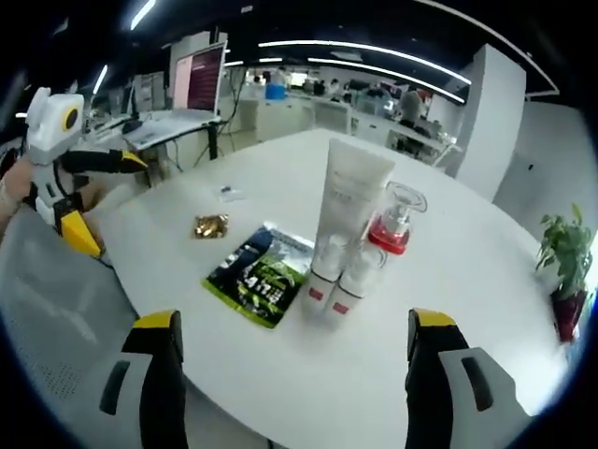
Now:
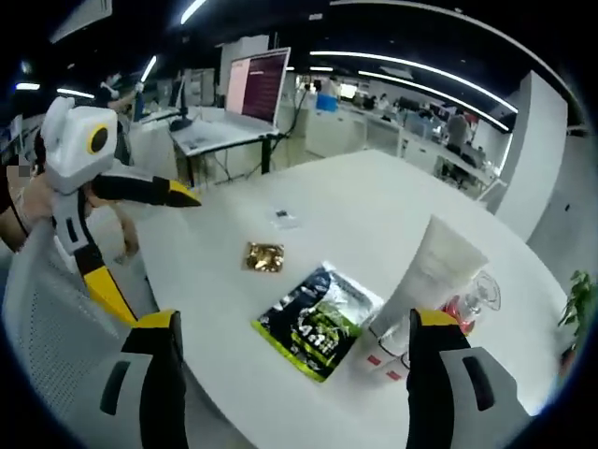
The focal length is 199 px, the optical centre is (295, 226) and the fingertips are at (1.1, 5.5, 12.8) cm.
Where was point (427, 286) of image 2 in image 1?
[342, 204]
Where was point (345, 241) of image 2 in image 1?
[286, 205]
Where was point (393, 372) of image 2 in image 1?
[338, 304]
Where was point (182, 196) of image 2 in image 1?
[133, 163]
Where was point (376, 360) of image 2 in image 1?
[317, 294]
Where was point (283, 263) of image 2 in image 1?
[228, 229]
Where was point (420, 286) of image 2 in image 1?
[337, 206]
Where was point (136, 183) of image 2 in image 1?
[96, 156]
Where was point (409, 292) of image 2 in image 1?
[329, 215]
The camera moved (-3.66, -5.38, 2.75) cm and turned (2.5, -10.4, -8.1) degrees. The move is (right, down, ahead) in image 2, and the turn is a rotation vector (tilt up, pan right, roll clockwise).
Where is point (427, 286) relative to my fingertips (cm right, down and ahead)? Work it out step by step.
Match in image 1: (342, 204)
Lens distortion: too large to triangulate
Estimated depth ≈ 13.5 cm
Right of the camera ≈ 11.1 cm
Down from the camera ≈ 5.1 cm
From the fingertips = (right, down, depth) - fingertips = (11.1, 5.1, 13.5) - (1.1, 5.5, 12.8) = (10.0, -0.4, 0.7) cm
Would closing now pinch that exact spot? no
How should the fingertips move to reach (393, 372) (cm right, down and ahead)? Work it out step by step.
Match in image 1: (338, 304)
Lens distortion: too large to triangulate
Estimated depth ≈ 13.9 cm
Right of the camera ≈ 9.8 cm
Down from the camera ≈ 14.6 cm
From the fingertips = (right, down, depth) - fingertips = (9.8, 14.6, 13.9) - (1.1, 5.5, 12.8) = (8.7, 9.1, 1.1) cm
Would closing now pinch that exact spot? no
